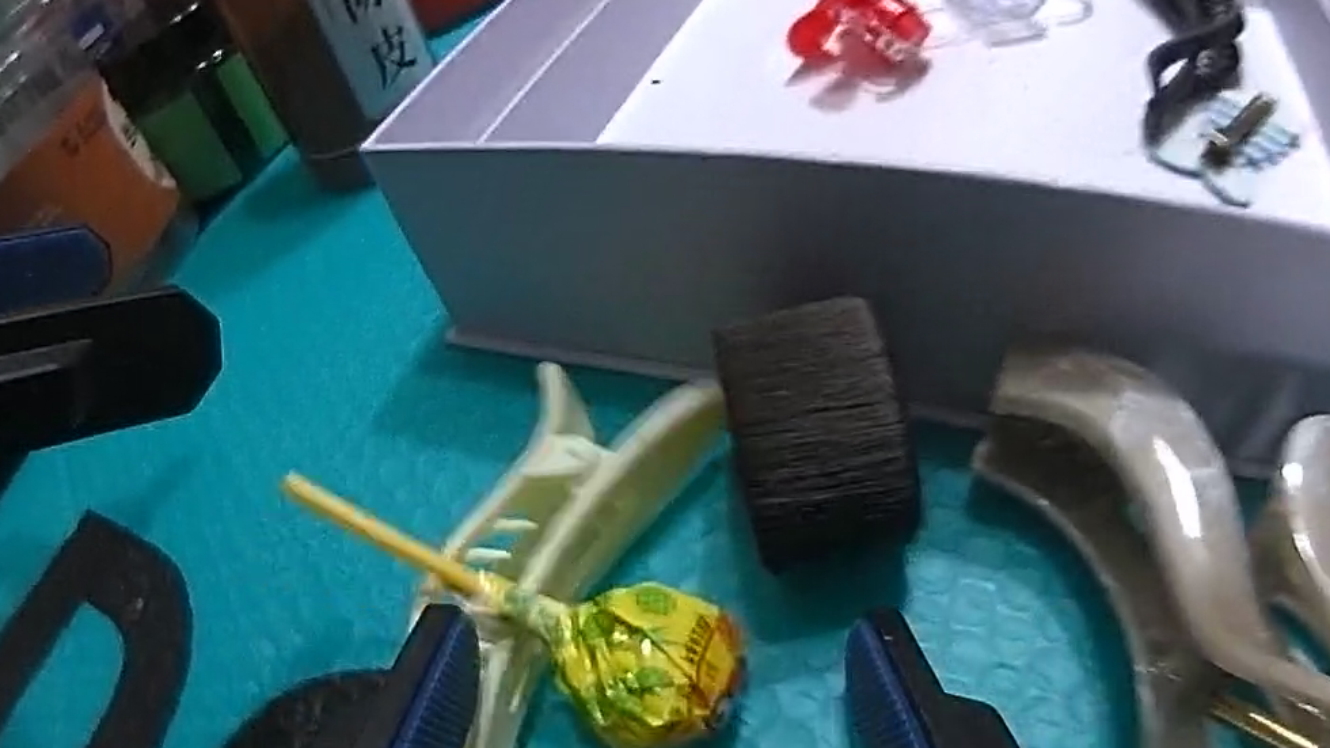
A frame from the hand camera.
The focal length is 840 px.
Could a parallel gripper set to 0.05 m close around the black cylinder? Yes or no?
Yes.

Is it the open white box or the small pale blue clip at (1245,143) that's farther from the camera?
The small pale blue clip.

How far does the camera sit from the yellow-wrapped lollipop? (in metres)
0.111 m.

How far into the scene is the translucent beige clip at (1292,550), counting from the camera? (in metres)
0.088 m.

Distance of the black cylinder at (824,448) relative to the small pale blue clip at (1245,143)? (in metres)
0.162 m.

